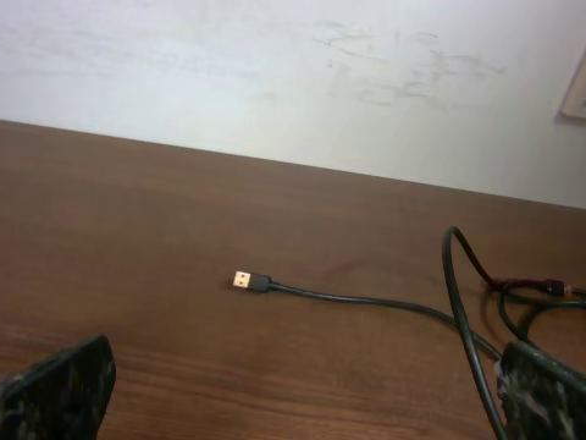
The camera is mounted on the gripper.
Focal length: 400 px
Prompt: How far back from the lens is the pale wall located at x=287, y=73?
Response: about 56.0 centimeters

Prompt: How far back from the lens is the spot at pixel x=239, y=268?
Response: about 38.8 centimeters

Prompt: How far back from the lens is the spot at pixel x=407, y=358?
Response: about 31.3 centimeters

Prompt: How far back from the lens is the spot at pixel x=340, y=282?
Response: about 38.6 centimeters

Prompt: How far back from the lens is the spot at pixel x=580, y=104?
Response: about 52.7 centimeters

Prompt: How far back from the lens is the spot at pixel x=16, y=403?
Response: about 6.5 centimeters

